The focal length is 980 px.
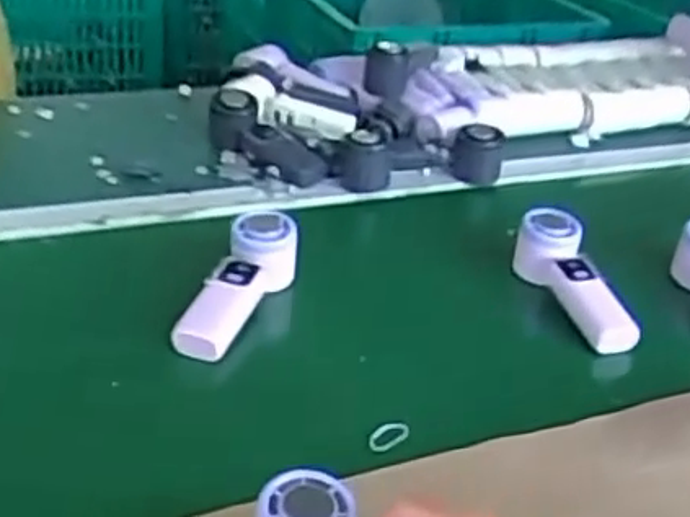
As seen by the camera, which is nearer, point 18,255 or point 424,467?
point 424,467

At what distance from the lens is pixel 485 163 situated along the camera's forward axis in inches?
43.72

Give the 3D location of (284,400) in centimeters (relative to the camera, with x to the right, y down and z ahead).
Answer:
(-4.9, 11.6, 79.9)

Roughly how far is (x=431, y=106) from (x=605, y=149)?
0.240 meters

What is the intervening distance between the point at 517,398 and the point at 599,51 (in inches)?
30.05

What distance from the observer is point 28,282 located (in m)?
0.854

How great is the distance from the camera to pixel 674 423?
722mm

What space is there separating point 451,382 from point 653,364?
0.175m

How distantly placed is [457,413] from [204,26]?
5.019ft

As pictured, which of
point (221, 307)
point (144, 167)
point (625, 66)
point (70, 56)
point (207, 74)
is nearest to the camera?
point (221, 307)

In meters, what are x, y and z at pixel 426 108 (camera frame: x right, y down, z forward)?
(0.099, -0.181, 1.178)

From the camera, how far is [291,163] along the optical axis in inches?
41.86

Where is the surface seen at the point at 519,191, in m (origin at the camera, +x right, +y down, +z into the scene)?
(0.199, -0.076, 1.111)

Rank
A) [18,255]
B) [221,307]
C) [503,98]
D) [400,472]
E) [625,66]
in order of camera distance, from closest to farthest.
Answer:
[400,472]
[221,307]
[18,255]
[503,98]
[625,66]

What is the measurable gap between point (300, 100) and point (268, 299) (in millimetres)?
375

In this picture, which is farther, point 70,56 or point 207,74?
point 207,74

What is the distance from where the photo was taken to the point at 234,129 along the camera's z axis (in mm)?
1078

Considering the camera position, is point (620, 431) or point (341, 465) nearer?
point (620, 431)

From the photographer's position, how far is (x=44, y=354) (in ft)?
2.488

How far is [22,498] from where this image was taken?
802 millimetres

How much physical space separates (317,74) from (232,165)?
0.218 meters

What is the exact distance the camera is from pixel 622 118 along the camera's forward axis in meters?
1.262

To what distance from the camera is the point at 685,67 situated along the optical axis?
1455 millimetres
